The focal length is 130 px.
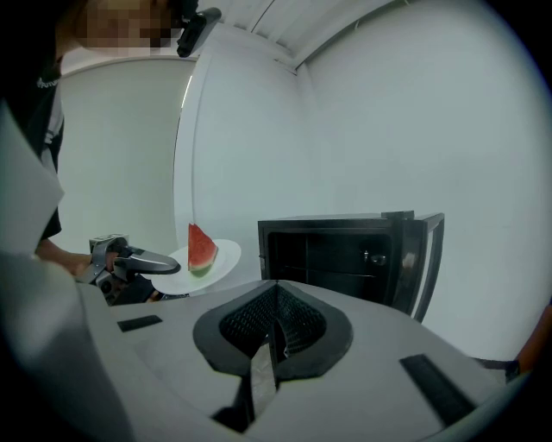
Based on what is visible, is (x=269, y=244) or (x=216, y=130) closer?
(x=269, y=244)

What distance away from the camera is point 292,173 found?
3.137 feet

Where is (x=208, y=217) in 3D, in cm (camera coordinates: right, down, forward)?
(-36.8, 0.0, 65.2)

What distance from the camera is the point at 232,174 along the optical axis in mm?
722

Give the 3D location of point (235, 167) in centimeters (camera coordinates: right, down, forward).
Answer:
(-24.5, -29.8, 73.1)

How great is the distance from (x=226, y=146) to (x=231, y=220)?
0.446 m

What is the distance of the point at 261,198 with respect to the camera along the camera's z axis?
0.823 m

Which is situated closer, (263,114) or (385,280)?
(385,280)

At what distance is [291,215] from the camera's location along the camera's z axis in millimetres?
951

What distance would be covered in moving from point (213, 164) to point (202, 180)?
0.376ft

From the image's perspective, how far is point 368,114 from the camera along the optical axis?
0.621m

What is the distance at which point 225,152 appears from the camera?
2.277 feet

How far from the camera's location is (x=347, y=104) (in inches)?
28.27

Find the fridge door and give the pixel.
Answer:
[427, 258]

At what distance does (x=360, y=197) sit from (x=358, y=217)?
66.5cm

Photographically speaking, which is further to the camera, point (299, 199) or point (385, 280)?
point (299, 199)

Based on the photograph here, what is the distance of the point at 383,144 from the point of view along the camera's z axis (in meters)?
0.602

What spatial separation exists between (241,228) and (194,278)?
1.941 feet
